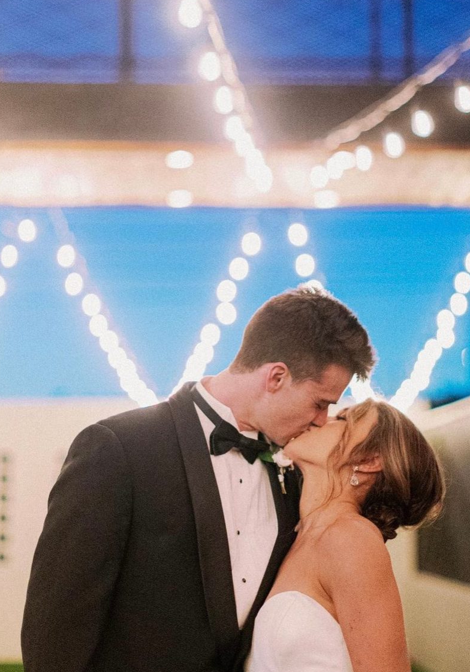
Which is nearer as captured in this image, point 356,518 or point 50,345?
point 356,518

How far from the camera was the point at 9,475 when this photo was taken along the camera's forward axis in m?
6.52

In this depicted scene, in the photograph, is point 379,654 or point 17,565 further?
point 17,565

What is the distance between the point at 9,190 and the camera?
5.92 metres

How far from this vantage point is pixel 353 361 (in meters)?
2.00

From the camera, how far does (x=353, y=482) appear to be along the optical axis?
6.65 feet

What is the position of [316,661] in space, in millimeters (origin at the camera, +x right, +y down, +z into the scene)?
(168, 667, 1843)

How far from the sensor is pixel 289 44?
5299 mm

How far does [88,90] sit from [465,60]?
230 cm

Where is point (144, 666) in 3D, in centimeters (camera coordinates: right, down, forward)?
(-17, 63, 171)

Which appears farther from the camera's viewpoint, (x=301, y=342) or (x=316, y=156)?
(x=316, y=156)

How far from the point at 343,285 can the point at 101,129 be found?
70.0 inches

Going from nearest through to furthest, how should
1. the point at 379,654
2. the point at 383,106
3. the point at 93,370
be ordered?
the point at 379,654 < the point at 383,106 < the point at 93,370

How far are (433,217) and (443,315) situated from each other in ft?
3.78

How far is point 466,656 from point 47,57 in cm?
426

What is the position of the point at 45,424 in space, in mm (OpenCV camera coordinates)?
(-1406, 655, 6587)

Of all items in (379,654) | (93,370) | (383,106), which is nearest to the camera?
(379,654)

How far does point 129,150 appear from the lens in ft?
18.7

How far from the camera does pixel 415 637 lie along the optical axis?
6.19 m

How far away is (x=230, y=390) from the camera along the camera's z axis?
1950mm

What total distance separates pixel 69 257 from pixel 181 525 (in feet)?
12.3

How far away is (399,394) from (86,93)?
2702 millimetres

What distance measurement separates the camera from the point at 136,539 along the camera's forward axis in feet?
5.72
